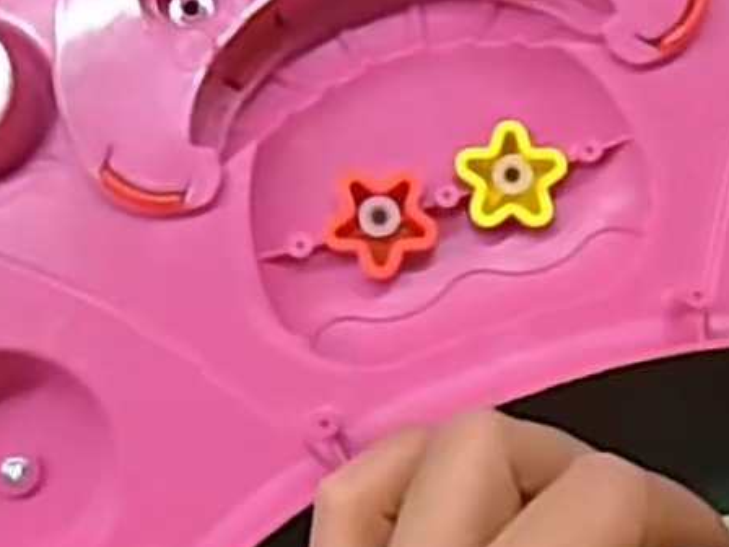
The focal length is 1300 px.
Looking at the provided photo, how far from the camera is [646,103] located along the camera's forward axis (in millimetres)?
314

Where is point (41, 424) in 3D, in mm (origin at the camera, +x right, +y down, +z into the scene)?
(-78, 36, 324)

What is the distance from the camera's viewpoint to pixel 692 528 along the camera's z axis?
252mm

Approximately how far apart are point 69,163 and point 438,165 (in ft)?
0.292

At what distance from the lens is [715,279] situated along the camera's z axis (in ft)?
1.003

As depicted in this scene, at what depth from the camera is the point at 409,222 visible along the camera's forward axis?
1.052 ft

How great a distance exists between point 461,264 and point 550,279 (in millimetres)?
23

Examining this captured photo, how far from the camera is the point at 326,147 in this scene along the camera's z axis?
321 millimetres

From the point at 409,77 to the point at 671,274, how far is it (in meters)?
0.082

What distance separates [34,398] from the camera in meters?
0.324

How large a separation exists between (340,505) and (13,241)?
10.9 centimetres

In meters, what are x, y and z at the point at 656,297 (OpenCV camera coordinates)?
(0.070, 0.006, 0.307)

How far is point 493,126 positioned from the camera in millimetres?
323

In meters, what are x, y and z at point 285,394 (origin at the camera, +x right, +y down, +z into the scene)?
(-0.018, 0.028, 0.306)

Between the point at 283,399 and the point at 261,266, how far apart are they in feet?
0.108

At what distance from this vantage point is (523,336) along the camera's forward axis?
1.018 feet

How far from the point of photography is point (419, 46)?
32.7cm

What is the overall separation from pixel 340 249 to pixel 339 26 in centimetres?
6.2
